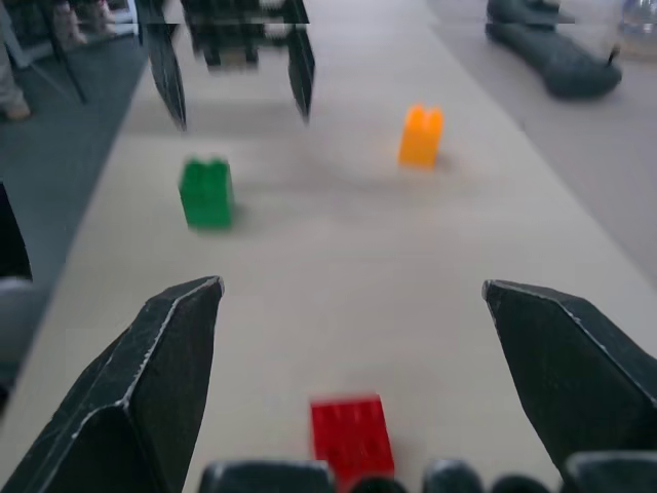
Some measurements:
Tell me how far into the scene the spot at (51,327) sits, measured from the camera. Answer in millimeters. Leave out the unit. 226
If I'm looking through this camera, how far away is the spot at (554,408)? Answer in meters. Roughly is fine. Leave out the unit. 0.08
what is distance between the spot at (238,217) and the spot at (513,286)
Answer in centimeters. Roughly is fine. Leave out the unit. 23
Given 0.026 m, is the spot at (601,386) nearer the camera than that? nope
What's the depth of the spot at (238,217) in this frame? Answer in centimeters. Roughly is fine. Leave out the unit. 29
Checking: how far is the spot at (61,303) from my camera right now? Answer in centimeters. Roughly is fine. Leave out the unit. 24
